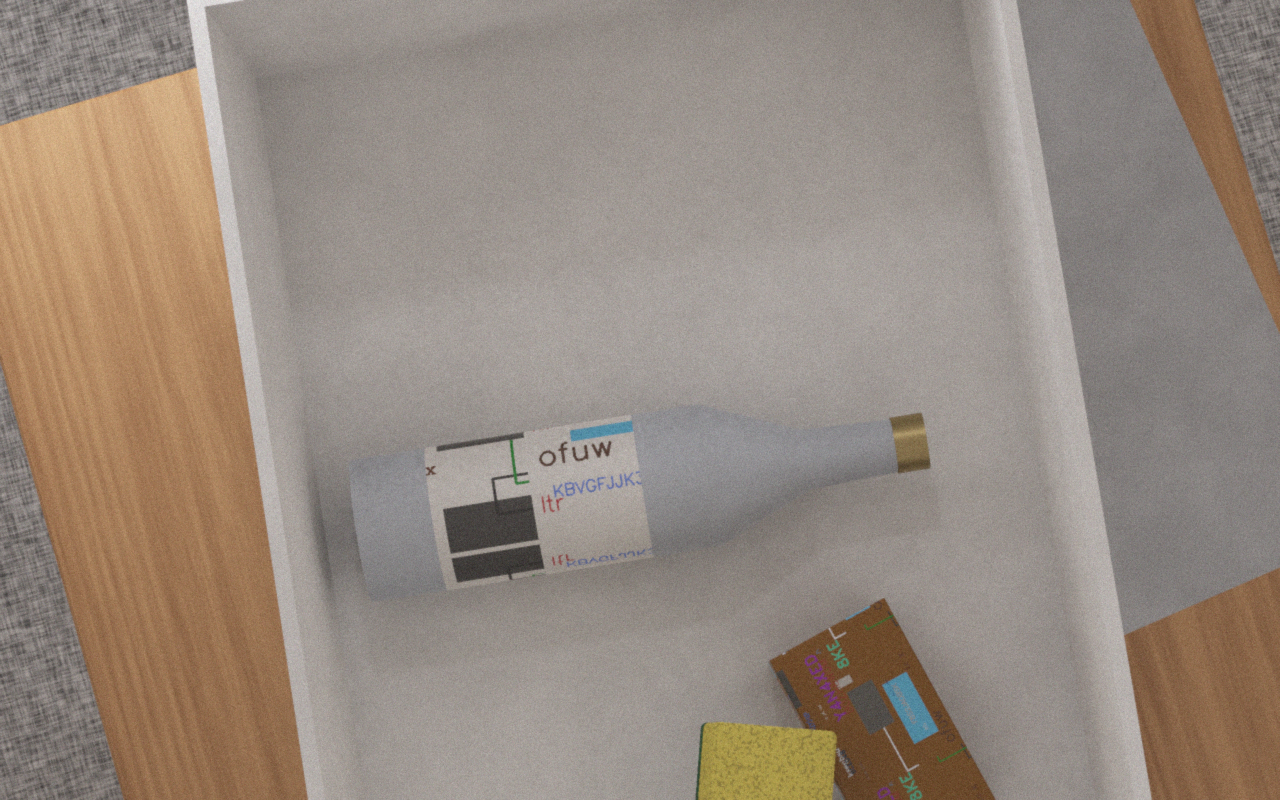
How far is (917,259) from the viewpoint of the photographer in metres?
2.210

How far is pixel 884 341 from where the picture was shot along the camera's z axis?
2207mm

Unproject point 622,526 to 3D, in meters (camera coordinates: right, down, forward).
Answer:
(-0.009, 0.066, 2.132)

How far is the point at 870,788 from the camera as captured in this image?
211.6 cm

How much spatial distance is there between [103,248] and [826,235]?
1.283 feet

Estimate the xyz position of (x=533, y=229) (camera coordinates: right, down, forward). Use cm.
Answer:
(-5.7, -9.2, 221.6)

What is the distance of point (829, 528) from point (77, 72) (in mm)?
878

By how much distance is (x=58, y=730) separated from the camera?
282.4 centimetres

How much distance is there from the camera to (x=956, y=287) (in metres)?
2.208

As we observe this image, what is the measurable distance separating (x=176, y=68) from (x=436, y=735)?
0.811 meters

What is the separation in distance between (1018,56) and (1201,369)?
280mm

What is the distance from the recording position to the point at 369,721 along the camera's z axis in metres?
2.196

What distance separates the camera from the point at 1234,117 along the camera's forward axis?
2.841 m

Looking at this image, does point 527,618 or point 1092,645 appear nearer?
point 1092,645

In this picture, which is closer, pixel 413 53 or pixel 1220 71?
pixel 413 53

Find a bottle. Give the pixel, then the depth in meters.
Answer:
[599,492], 2.127 meters

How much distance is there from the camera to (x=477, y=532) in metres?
2.129

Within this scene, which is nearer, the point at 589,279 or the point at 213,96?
the point at 213,96
